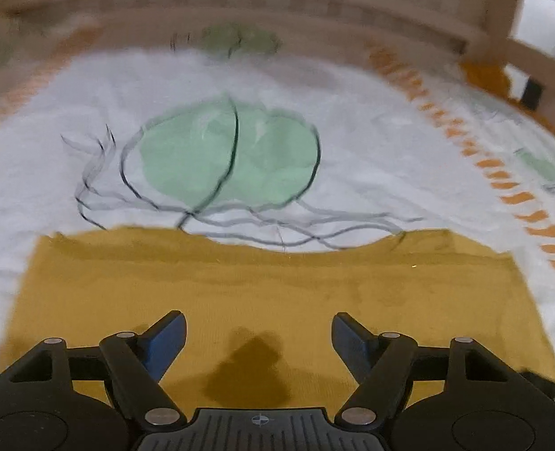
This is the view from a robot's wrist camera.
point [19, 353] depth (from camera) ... 15 centimeters
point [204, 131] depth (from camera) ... 40 centimeters
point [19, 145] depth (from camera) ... 34 centimeters
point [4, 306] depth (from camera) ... 18 centimeters
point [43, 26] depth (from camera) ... 68 centimeters
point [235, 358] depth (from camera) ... 18 centimeters
